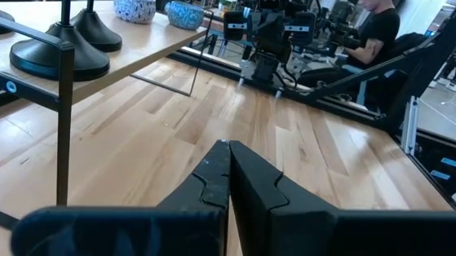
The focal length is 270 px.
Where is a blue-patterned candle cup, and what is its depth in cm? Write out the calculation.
Location: (135, 6)
Edges: (114, 2), (154, 13)
Size in the image = sqrt((154 - 114)^2 + (13 - 2)^2) = 41 px
Actual size ≈ 6.0 cm
Distance from the camera = focal length * actual size / size in the image = 270 * 6.0 / 41 = 39.5 cm
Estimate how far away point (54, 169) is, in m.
0.307
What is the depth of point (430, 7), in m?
4.225
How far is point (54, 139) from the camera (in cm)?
35.0
